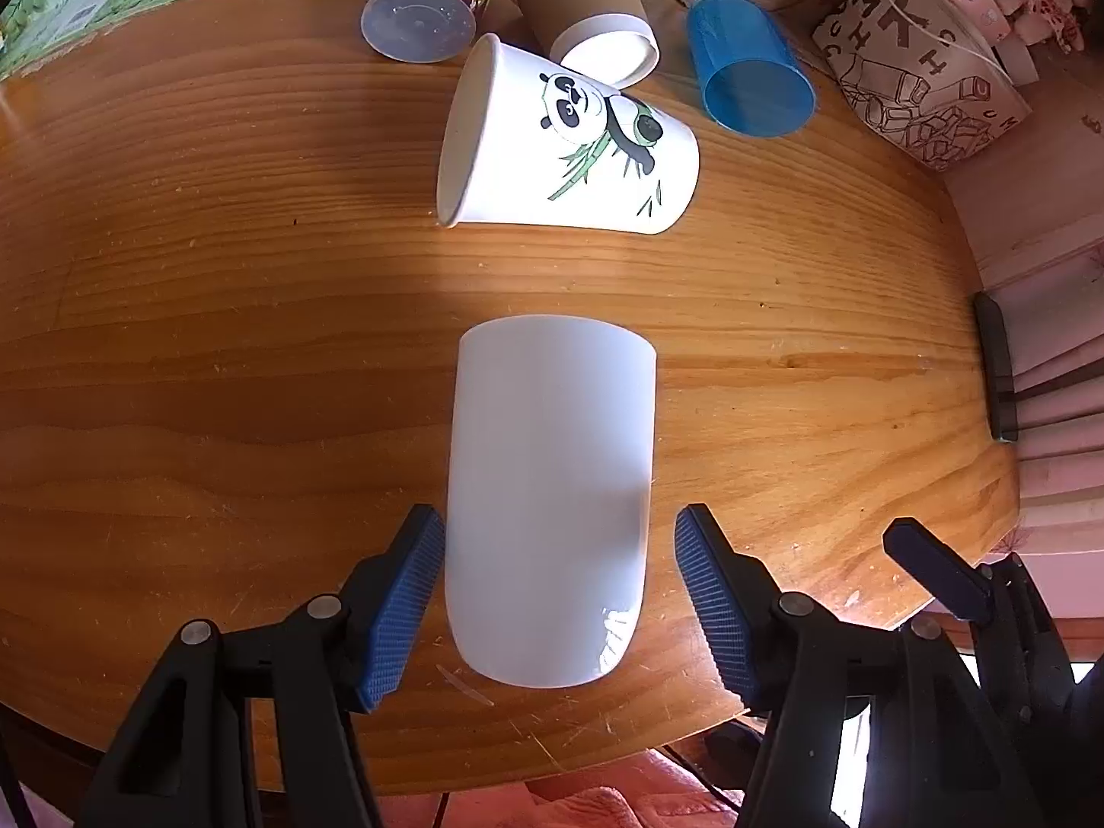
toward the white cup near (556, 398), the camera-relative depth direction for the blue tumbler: closer
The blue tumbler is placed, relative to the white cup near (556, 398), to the right in this shot.
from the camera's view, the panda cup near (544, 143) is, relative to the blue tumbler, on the left.
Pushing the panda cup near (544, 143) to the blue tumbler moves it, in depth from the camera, farther
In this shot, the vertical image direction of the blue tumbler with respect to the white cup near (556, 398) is up.
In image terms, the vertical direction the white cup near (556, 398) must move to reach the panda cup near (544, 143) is up.
